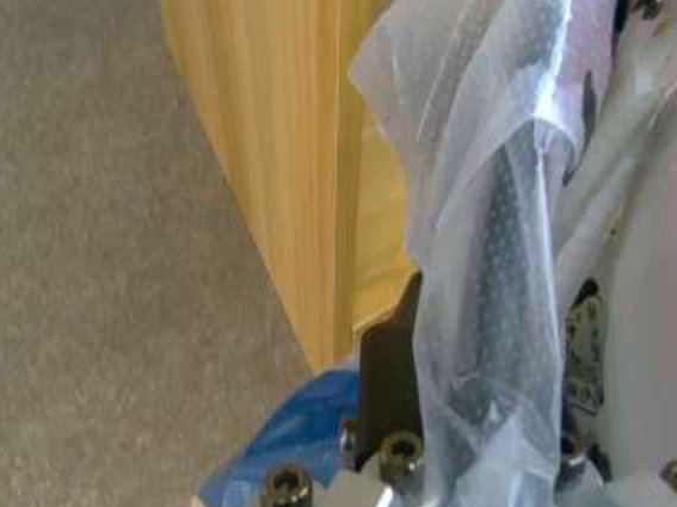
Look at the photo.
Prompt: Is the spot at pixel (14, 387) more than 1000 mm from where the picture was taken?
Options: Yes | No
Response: No

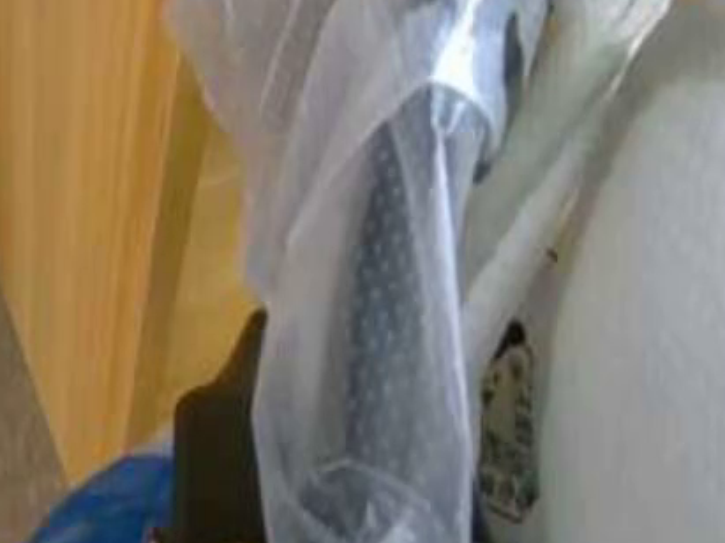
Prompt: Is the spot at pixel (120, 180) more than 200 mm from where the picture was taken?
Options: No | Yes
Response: Yes

